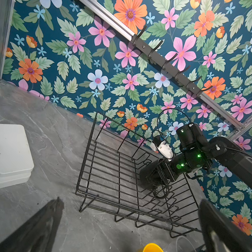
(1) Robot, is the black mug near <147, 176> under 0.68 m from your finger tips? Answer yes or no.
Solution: Yes.
